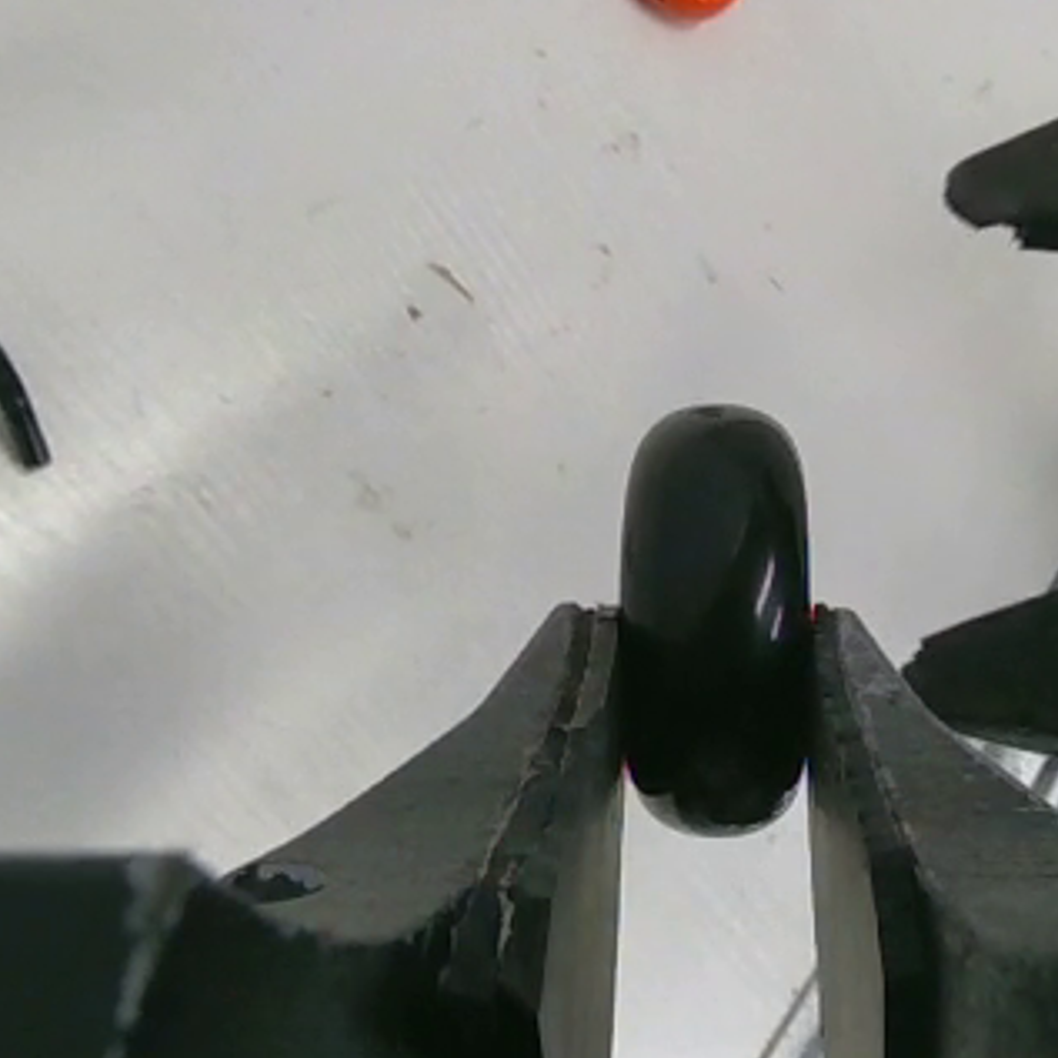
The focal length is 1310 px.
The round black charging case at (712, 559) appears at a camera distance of 12.9 cm.
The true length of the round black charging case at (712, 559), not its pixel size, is 4.6 cm.
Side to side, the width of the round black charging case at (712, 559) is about 1.9 cm.
